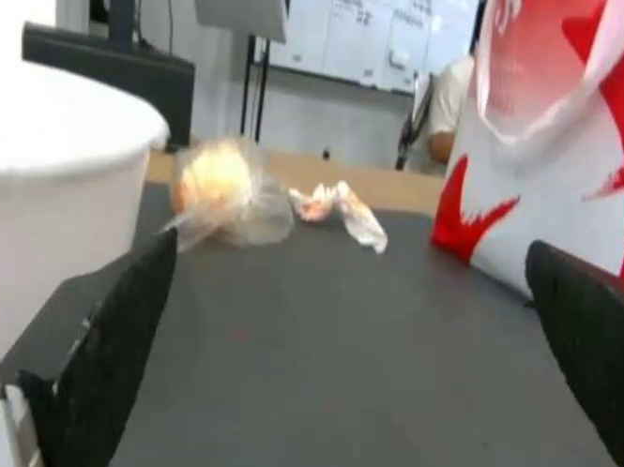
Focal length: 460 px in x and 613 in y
**Question:** Estimate, in the real 3D scene, the distance from the spot at (x=253, y=86) to the spot at (x=235, y=62). Give it in millimeters. Roughly is fine.
**Answer:** 208 mm

**Question:** Check which of the spot at (x=609, y=347) and the spot at (x=253, y=86) is farther from the camera.
**Answer:** The spot at (x=253, y=86)

**Question:** I want the one farther from the camera, the spot at (x=512, y=311) or the spot at (x=235, y=62).
**Answer:** The spot at (x=235, y=62)

